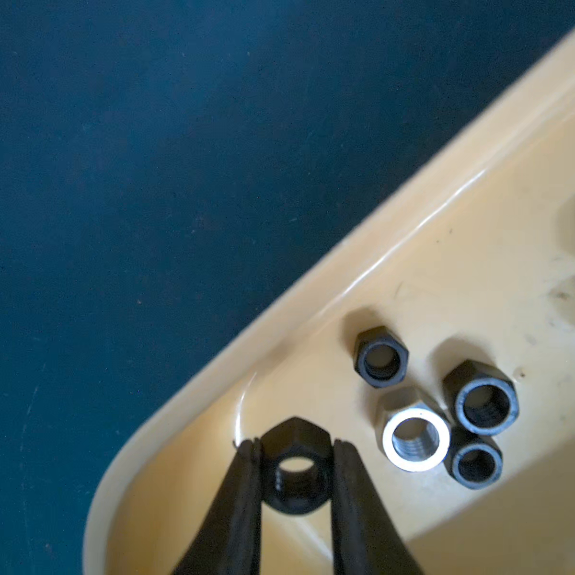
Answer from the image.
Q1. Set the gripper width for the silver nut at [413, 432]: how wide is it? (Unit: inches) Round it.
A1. Just about 1 in.

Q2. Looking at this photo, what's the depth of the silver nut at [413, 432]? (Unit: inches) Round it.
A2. 5 in, roughly.

